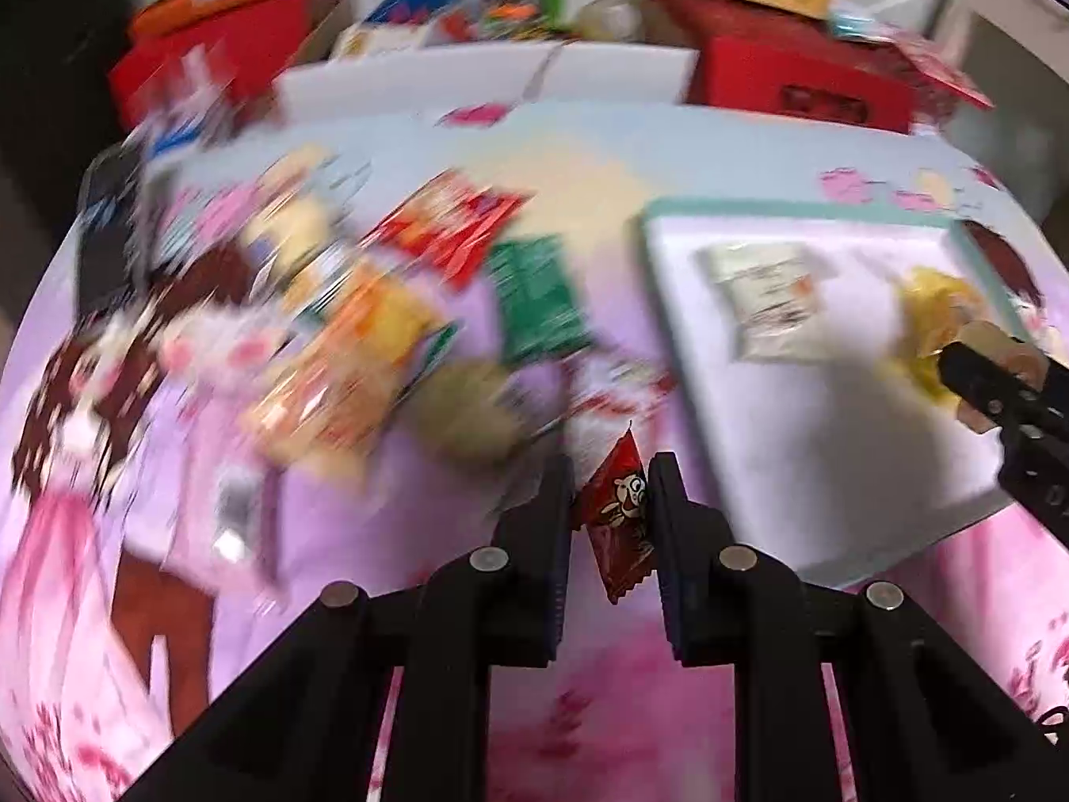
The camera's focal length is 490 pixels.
[request] Advising a photographer using on-camera flash on two matching objects: which risks being underexposed, the green packet at (543,325) or the small red foil snack packet at (608,508)?
1) the small red foil snack packet 2) the green packet
[reply] 2)
[request] Were both items moved onto the same ray from the camera without changing their distances, which would be the occluder, the small red foil snack packet at (608,508) or the green packet at (543,325)?
1) the small red foil snack packet 2) the green packet
[reply] 1)
